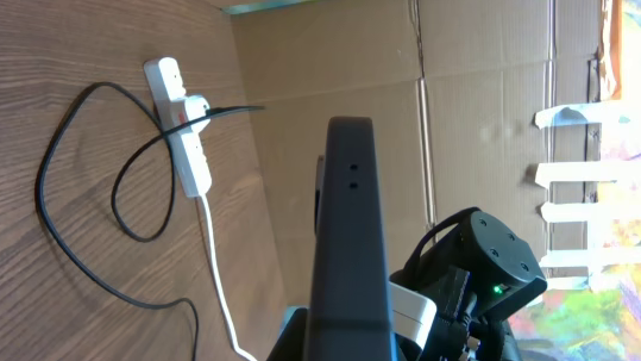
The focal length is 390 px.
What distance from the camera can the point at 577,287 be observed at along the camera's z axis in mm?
1051

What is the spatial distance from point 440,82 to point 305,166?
1.295 feet

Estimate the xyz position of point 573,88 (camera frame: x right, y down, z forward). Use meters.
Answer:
(0.605, -0.218, 0.912)

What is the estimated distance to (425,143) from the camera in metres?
0.98

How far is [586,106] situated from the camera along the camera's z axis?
0.92 metres

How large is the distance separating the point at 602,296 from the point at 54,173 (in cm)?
128.9

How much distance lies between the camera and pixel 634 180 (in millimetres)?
958

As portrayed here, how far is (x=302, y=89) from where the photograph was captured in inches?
38.14

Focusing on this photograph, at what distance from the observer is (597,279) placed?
103.9 cm

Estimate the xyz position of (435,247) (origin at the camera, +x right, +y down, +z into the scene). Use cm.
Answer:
(8.3, 4.8, 27.5)

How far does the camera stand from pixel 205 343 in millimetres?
588

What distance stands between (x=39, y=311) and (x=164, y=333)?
192mm

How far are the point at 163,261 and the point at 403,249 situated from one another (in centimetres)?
71.2

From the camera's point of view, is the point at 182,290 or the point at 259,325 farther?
the point at 259,325

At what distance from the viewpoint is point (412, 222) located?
103.9cm

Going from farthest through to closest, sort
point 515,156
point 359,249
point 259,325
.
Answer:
point 515,156
point 259,325
point 359,249

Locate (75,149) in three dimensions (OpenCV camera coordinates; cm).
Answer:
(-24.2, -3.0, 38.3)

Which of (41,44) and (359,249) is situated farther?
(41,44)

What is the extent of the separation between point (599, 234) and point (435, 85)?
1.958 feet

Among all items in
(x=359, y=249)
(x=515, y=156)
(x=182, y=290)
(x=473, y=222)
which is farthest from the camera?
(x=515, y=156)

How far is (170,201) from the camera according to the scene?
0.55 meters

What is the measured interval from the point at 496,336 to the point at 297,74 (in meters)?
0.80

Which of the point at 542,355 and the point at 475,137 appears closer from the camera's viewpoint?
the point at 475,137
